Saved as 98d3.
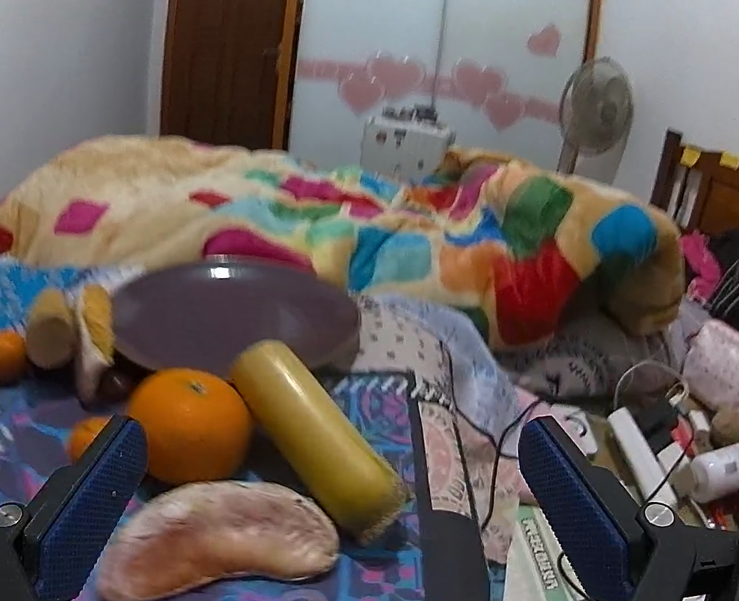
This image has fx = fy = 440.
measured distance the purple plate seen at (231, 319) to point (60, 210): 52.7 cm
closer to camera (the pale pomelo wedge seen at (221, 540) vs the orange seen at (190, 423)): the pale pomelo wedge
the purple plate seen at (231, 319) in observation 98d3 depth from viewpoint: 33.3 cm
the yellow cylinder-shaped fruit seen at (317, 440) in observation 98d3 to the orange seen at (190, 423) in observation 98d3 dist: 5.7 cm
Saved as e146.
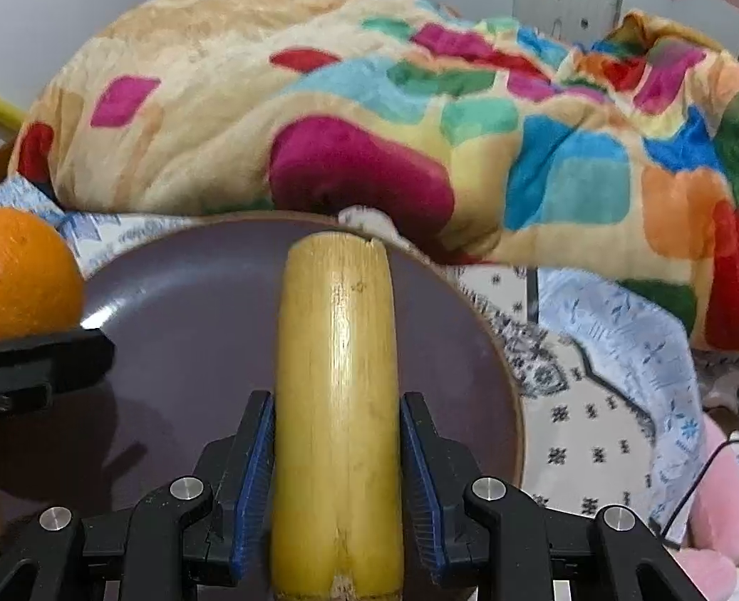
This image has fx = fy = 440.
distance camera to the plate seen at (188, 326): 17.4 cm
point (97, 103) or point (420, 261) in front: point (420, 261)
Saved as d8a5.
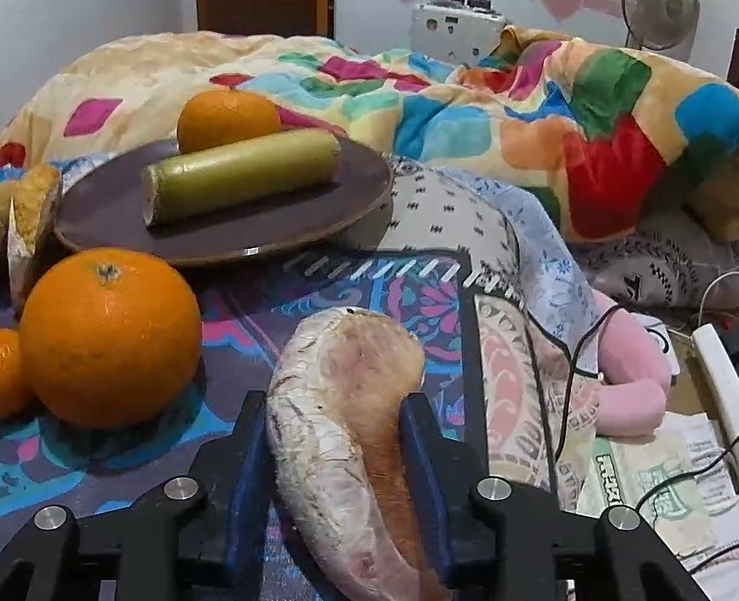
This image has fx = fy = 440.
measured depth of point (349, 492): 8.8 cm
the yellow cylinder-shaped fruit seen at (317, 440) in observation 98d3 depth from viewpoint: 18.8 cm
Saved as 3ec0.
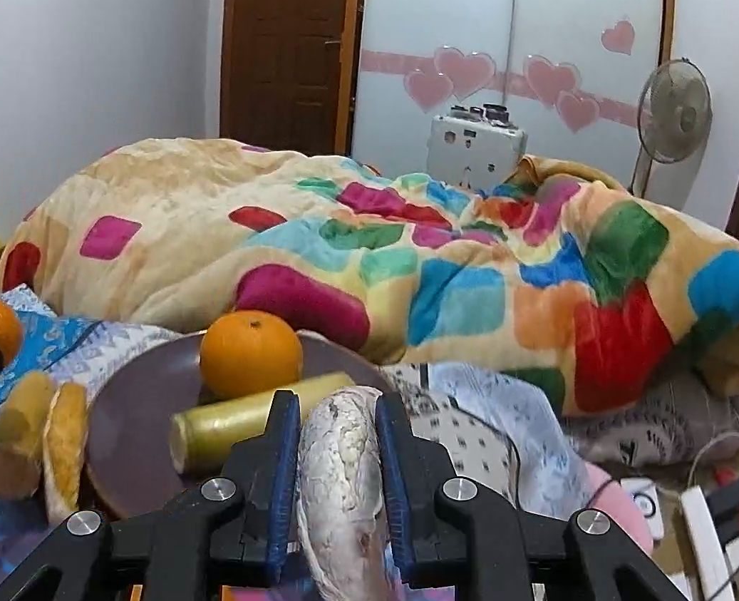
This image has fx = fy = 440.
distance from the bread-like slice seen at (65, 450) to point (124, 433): 6.1 cm
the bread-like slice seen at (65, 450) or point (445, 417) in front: the bread-like slice seen at (65, 450)
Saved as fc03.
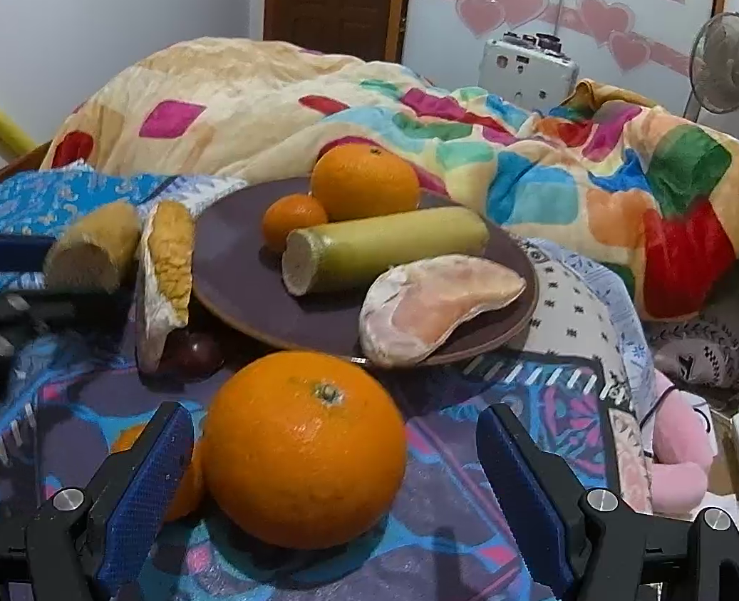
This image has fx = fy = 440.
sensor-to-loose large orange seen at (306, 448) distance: 10.6 cm
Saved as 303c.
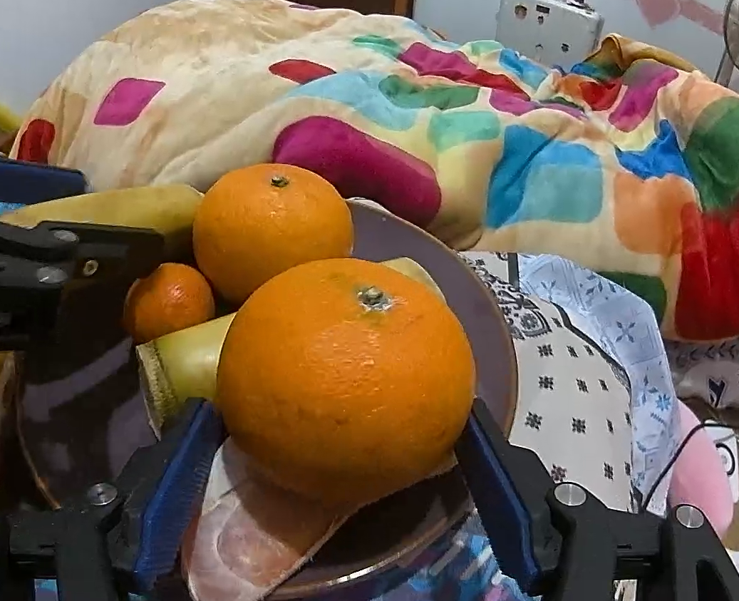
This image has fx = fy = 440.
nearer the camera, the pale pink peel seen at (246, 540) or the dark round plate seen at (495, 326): the pale pink peel
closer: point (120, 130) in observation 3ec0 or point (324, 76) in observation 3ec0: point (120, 130) in observation 3ec0
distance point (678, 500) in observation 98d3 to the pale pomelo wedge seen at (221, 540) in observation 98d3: 54.7 cm
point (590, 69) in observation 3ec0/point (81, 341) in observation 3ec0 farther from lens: point (590, 69) in observation 3ec0
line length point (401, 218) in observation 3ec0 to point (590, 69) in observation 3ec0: 152.4 cm
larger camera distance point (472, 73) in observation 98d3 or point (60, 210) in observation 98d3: point (472, 73) in observation 98d3
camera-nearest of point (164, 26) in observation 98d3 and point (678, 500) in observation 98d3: point (678, 500) in observation 98d3
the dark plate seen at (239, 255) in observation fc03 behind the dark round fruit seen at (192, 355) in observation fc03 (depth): 6.4 cm
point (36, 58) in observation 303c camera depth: 97.1 cm
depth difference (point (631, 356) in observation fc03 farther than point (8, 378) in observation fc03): 27.6 cm
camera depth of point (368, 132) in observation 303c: 37.4 cm
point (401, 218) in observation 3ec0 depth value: 88.0 cm
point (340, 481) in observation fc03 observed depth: 10.5 cm
